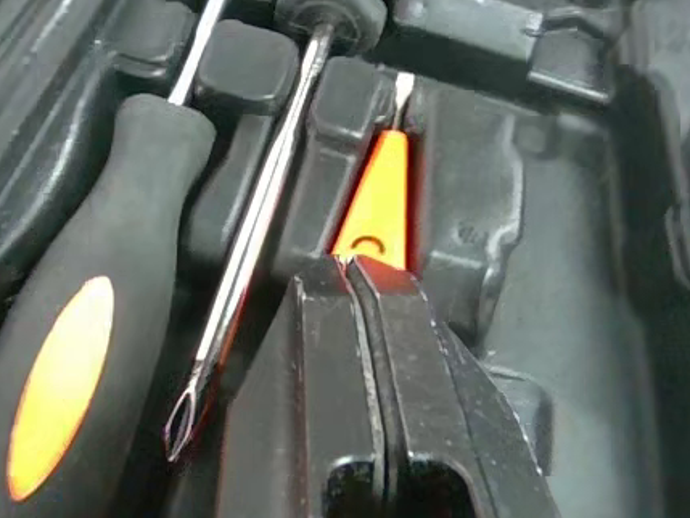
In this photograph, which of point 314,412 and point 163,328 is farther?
point 163,328

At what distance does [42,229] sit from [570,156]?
0.381 ft

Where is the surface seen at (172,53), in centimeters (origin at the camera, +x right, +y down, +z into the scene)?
(-3.3, -4.0, 12.0)

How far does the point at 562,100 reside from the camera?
0.156 metres

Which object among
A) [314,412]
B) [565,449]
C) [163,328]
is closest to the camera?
[314,412]

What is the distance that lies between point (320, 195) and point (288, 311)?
0.035m

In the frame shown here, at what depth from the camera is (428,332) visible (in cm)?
7.4

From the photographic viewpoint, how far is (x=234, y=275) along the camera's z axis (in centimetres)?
10.3

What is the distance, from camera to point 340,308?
0.261 feet

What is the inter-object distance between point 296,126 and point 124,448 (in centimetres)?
6.5

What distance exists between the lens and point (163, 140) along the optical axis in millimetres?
108

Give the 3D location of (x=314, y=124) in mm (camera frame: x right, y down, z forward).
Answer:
(-6, -25, 118)

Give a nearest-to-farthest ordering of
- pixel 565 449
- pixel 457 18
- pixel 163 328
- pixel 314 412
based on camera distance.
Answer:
pixel 314 412, pixel 163 328, pixel 565 449, pixel 457 18

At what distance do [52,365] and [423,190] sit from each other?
0.069 metres

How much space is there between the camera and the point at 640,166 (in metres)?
0.145

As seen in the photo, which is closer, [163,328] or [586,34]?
[163,328]

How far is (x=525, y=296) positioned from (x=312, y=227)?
0.157ft

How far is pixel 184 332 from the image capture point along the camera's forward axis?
10.6 cm

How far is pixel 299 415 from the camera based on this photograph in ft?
0.203

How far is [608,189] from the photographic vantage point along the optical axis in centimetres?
15.0

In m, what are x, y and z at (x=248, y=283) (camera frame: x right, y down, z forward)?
(-0.016, 0.004, 0.105)

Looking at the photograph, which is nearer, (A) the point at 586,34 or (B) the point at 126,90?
(B) the point at 126,90
